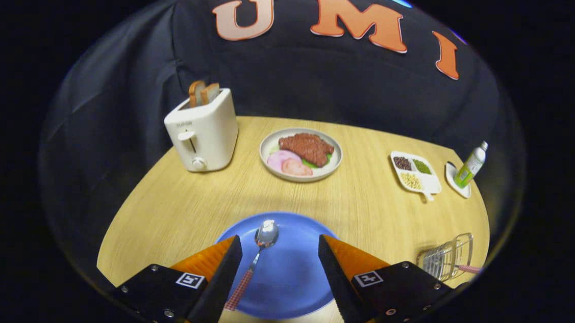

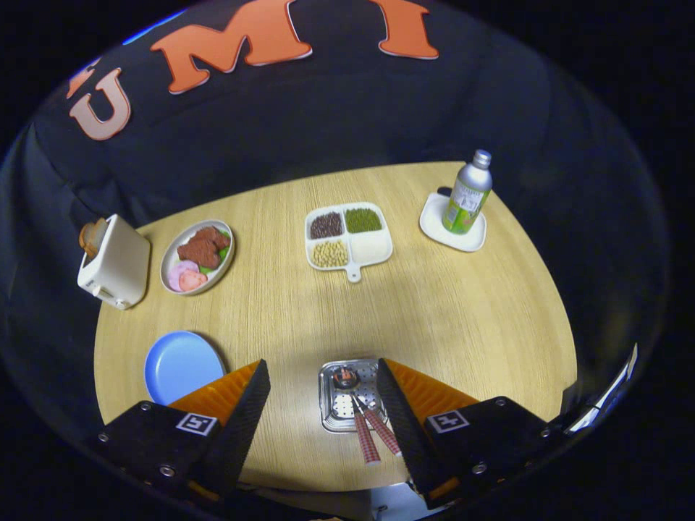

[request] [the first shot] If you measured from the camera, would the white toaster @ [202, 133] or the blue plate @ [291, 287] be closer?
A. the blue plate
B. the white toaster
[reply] A.
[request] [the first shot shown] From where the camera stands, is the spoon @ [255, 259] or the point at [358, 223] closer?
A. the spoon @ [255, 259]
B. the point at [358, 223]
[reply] A.
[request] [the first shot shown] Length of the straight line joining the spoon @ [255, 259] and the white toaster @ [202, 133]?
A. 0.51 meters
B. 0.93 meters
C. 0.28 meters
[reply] C.
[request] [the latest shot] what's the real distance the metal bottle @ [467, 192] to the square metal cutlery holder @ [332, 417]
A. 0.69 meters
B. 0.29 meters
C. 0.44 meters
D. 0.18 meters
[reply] C.
